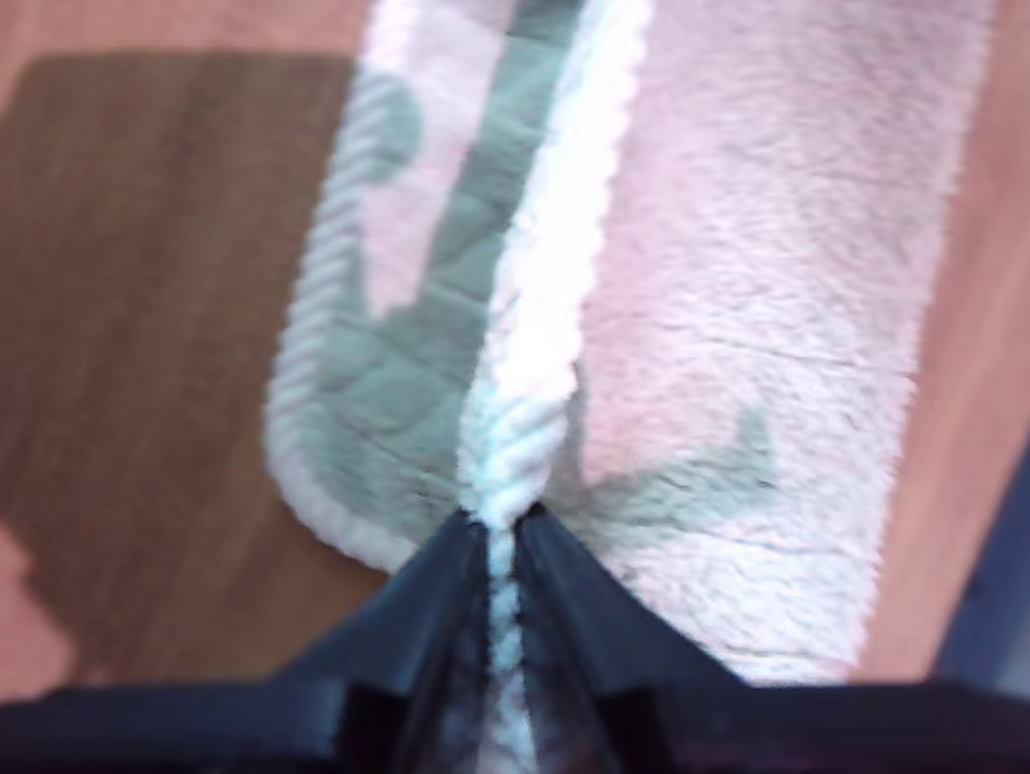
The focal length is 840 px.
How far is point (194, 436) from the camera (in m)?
0.20
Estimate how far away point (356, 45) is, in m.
0.20
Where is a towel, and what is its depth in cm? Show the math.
Pixel: (779, 183)
Opposite edges: (332, 162), (928, 289)
Apparent size = √((928 - 332)² + (289 - 162)²) = 609 px
True size ≈ 14.3 cm
Depth = focal length · true size / apparent size = 840 · 14.3 / 609 = 19.7 cm
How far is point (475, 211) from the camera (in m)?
0.19
